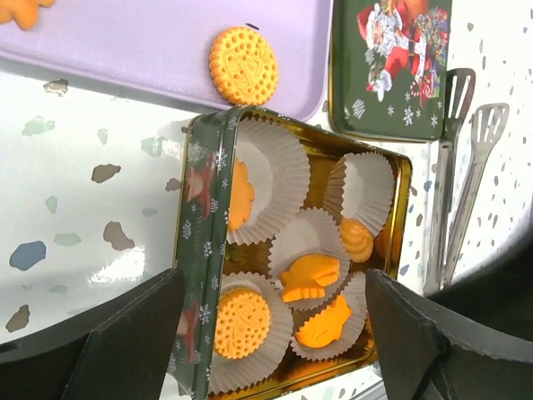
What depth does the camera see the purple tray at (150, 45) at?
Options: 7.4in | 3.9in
7.4in
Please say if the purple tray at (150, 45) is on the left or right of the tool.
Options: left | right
left
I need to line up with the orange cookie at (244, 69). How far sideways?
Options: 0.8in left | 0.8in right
0.8in left
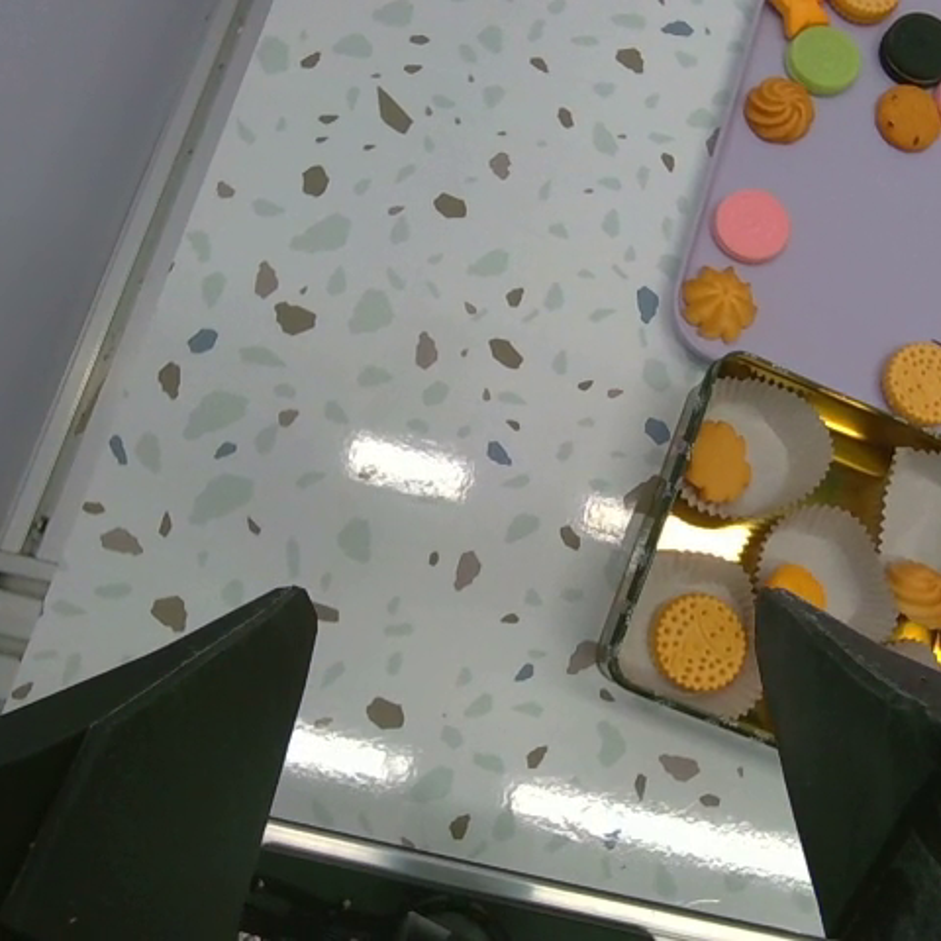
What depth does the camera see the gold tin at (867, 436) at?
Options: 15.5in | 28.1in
15.5in
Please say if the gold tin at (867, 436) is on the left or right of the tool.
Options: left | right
right
